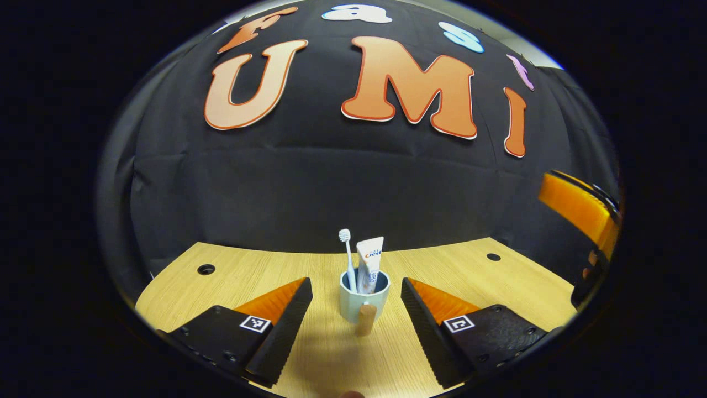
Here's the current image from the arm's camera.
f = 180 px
Say the depth of the pale blue-grey cup at (x=353, y=304). (Unit: cm) No need to be exact.
24 centimeters.
the depth at the white toothbrush at (x=351, y=278) in cm? No need to be exact.
26 centimeters.
Along the viewing direction, how far away is the toothpaste tube at (x=370, y=263) in cm? No need to be exact.
24 centimeters.
How far is the wooden desk at (x=249, y=276) from where the picture was taken in cm? No need to be exact.
36 centimeters.
